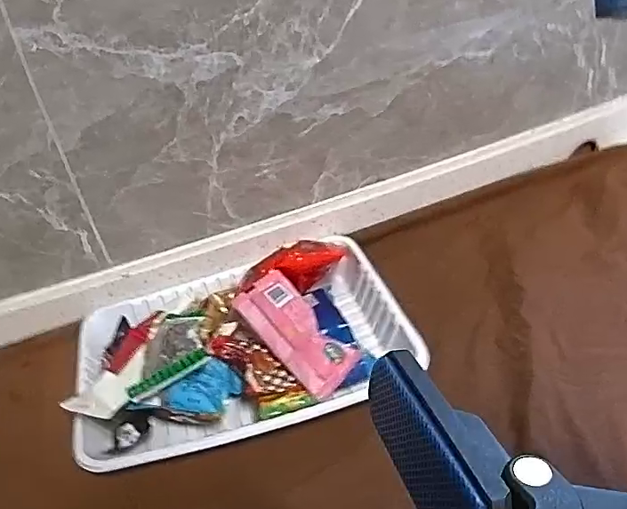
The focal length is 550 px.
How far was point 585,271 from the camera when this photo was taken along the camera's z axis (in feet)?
1.619

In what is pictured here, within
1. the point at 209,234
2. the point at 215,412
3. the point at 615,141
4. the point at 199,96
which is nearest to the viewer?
the point at 215,412

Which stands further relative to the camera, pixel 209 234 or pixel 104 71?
pixel 209 234

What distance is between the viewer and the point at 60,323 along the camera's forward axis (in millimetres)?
521

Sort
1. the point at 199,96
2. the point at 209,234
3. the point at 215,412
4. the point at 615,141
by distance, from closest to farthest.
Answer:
the point at 215,412 < the point at 199,96 < the point at 209,234 < the point at 615,141

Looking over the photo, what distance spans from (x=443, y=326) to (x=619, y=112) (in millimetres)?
415

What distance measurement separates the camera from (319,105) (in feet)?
1.645

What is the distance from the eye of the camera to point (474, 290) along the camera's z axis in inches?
19.77

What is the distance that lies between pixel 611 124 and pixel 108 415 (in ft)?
2.200

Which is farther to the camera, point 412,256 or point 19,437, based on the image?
point 412,256

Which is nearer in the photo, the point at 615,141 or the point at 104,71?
the point at 104,71

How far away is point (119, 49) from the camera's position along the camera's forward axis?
41.2cm

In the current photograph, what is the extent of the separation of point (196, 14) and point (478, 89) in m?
0.305

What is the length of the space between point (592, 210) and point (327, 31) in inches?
13.79

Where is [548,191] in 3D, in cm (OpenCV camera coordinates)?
(27.4, -6.6, 59.1)

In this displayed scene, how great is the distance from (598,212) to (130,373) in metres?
0.504

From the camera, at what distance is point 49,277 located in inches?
19.85

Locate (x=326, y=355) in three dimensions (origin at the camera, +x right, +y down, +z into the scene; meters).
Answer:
(0.012, 0.076, 0.413)

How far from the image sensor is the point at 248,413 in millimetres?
412

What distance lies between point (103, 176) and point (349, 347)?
0.264m

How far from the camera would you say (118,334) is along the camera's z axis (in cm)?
48.6

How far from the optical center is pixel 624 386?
386mm

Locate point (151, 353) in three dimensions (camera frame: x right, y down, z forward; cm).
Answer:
(-12.6, 8.0, 41.9)
